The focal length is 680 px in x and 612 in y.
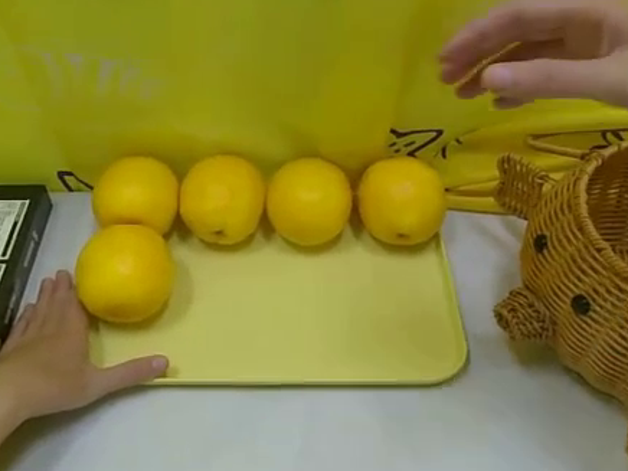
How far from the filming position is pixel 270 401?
51.2cm

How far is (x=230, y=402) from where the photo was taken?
51.1cm

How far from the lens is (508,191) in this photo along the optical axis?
583mm

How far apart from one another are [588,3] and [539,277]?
0.794 feet

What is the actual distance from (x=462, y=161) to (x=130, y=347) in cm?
35.4

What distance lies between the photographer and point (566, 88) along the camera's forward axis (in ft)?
0.990

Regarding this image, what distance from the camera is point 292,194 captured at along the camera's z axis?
591 mm

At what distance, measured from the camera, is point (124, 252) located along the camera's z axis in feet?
1.728

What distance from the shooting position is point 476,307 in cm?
56.7

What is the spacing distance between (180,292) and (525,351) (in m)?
0.286

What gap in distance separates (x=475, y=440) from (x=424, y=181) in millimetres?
239

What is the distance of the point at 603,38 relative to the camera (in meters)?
0.306

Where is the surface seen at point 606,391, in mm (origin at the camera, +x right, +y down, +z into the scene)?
(206, 121, 492)

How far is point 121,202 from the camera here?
22.96 inches

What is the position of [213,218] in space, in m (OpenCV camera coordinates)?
(-0.086, -0.016, 0.583)

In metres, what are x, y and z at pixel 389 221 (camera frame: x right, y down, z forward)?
(0.065, -0.014, 0.586)

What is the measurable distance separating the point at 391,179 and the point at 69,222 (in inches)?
12.12

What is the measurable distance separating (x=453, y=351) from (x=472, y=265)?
0.330ft
